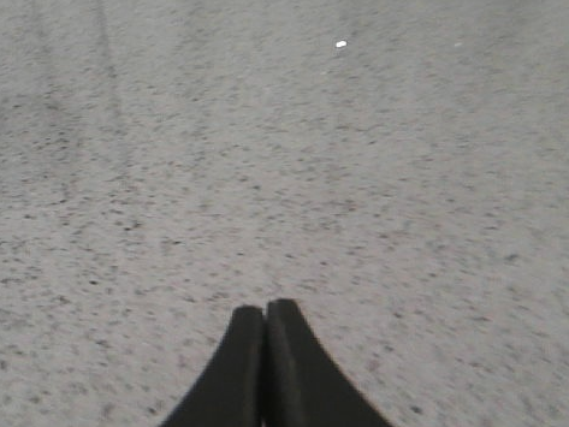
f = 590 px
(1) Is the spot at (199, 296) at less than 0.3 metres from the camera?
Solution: yes
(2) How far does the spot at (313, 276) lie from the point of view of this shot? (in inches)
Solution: 8.7 inches
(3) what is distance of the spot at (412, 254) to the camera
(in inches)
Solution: 9.0 inches
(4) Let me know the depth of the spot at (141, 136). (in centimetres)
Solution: 29.6 centimetres
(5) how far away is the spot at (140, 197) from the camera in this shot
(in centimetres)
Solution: 25.8 centimetres
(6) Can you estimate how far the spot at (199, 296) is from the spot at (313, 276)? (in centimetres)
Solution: 4.3 centimetres
